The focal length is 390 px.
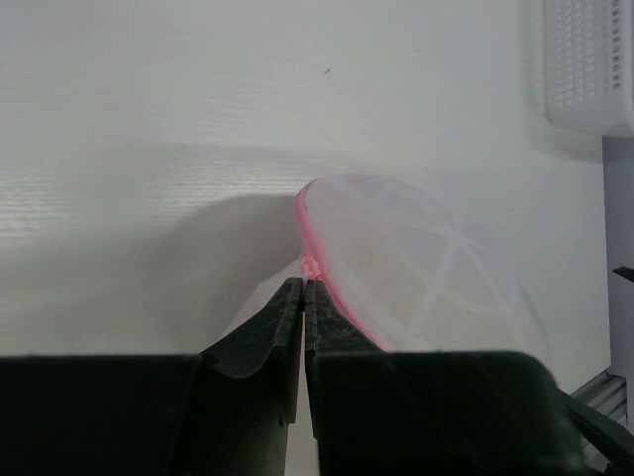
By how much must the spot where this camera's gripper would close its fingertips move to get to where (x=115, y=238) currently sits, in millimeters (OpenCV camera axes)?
(-115, -19, 78)

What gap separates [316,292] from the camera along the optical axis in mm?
125

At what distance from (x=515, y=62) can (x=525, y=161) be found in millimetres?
123

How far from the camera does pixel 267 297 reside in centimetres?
28.6

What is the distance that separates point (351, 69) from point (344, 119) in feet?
0.15

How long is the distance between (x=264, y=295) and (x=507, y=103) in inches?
15.45

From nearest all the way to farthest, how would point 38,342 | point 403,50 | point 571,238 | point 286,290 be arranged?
point 286,290
point 38,342
point 403,50
point 571,238

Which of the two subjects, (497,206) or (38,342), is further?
(497,206)

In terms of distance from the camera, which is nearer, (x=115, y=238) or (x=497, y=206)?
(x=115, y=238)

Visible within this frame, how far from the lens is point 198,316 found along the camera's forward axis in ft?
0.84

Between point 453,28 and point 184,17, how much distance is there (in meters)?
0.29

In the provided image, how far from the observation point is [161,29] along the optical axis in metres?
0.24

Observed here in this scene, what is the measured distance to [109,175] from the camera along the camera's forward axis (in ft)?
0.74

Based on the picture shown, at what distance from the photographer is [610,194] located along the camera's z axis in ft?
2.19

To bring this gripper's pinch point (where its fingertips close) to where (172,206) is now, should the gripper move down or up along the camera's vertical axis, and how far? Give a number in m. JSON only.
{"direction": "up", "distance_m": 0.040}

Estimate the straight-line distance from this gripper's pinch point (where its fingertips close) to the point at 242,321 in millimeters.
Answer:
140

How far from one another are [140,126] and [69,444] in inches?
9.50

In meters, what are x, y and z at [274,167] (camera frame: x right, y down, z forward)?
(-0.033, -0.057, 0.289)

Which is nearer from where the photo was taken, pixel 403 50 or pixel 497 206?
pixel 403 50

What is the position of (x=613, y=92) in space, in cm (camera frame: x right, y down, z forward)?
(33.9, -17.4, 44.2)

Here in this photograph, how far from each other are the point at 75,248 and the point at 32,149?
57 millimetres

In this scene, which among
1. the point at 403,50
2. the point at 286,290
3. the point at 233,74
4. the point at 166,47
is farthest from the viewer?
the point at 403,50

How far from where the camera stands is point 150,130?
23.8cm

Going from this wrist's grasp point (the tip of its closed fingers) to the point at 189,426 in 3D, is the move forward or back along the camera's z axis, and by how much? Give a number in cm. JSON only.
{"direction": "back", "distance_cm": 11.3}

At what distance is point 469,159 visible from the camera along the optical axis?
16.84 inches

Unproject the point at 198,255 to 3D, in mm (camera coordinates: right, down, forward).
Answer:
(-80, 8, 256)

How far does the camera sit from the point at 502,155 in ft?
1.53
